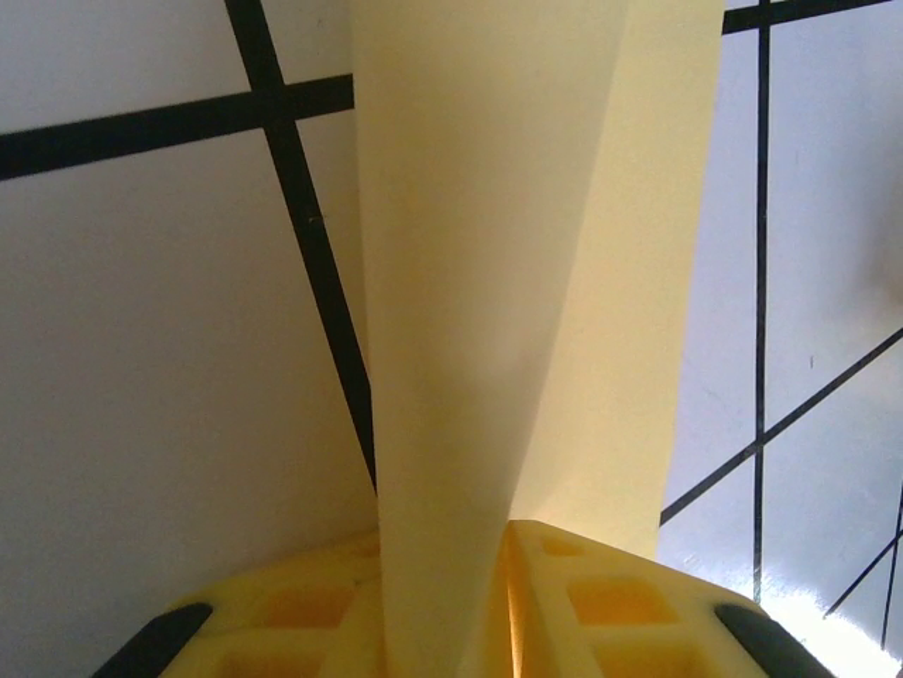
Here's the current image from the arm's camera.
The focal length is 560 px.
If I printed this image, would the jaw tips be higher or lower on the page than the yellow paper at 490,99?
lower
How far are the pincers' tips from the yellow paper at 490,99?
0.070 m
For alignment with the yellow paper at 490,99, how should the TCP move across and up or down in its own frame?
0.004 m to the right and 0.068 m up
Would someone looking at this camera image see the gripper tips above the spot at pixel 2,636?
yes
